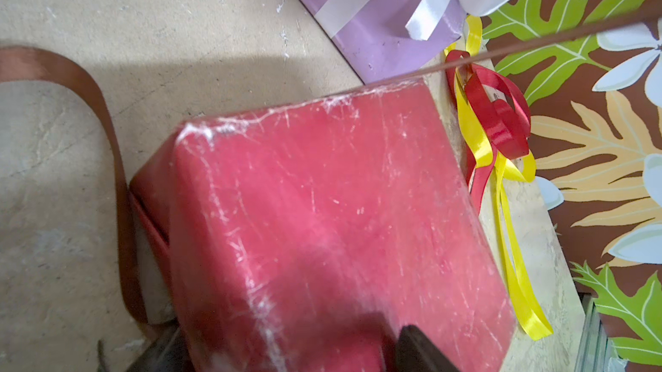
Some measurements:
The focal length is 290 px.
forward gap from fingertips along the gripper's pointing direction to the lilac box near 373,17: 172 mm.
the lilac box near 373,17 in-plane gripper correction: Right 57 mm; up 94 mm.
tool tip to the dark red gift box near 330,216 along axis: 14 mm.
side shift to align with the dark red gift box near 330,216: Right 11 mm.
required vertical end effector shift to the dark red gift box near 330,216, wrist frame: Up 38 mm.
